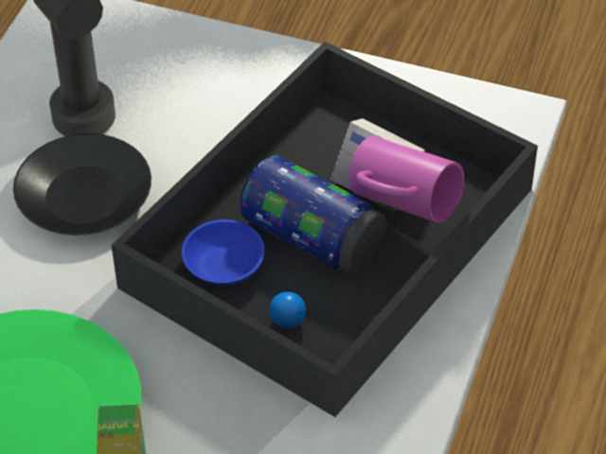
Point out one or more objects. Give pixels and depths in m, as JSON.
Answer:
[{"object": "ball", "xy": [287, 310], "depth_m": 1.853}, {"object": "mug", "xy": [406, 179], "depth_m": 1.870}]

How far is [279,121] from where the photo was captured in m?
2.05

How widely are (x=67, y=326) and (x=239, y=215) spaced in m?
0.25

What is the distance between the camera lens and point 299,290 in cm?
191.6

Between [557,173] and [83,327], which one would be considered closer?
[83,327]

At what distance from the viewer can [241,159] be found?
2.02 metres

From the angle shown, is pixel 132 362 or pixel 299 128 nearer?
pixel 132 362

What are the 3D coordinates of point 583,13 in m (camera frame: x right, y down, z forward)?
(0.559, -0.425, 3.417)

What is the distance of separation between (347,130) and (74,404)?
452 millimetres

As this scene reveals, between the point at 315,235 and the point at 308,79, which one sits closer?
the point at 315,235

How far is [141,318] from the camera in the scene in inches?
74.66

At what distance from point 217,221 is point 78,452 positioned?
327mm

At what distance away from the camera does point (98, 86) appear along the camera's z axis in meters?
2.09

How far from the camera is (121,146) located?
2039mm

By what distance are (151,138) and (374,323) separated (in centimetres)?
43.7

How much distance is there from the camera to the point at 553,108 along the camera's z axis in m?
2.11

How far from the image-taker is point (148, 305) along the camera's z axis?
190.4 centimetres

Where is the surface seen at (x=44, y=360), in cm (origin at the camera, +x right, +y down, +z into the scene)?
(-28.0, 14.5, 185.4)
